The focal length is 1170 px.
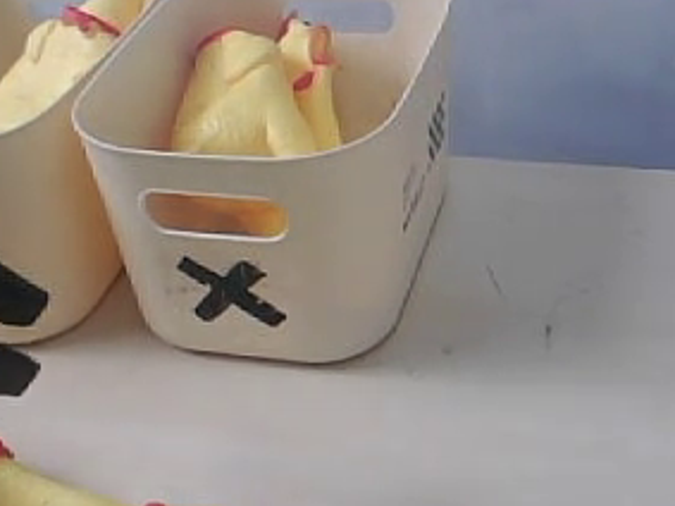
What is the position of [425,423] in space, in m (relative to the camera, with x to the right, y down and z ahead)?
(0.048, 0.094, 0.639)

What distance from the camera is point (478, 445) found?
2.041 ft

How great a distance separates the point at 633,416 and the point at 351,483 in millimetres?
157

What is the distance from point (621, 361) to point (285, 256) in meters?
0.20

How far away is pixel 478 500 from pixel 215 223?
0.673 feet

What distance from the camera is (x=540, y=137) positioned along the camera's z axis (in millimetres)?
981

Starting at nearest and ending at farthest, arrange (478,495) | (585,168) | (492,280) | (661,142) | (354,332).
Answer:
(478,495) < (354,332) < (492,280) < (585,168) < (661,142)

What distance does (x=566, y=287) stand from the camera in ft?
2.38

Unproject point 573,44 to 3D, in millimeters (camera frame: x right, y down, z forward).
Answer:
(182, -160, 919)

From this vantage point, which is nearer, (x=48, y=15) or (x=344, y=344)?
(x=344, y=344)

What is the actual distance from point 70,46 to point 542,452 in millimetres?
375

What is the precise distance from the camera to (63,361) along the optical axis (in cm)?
71.3

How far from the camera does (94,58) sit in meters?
0.72

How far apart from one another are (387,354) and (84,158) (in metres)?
0.21

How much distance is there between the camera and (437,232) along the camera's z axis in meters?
0.79

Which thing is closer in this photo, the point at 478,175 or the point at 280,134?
the point at 280,134

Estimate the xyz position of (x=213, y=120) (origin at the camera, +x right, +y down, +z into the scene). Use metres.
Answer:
(-0.074, -0.079, 0.711)

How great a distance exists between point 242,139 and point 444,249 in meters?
0.16

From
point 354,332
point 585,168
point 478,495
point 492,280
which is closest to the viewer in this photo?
point 478,495

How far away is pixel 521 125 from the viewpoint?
3.221 feet

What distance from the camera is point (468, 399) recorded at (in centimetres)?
65.2

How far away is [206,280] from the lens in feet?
2.10

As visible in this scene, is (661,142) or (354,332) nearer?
(354,332)
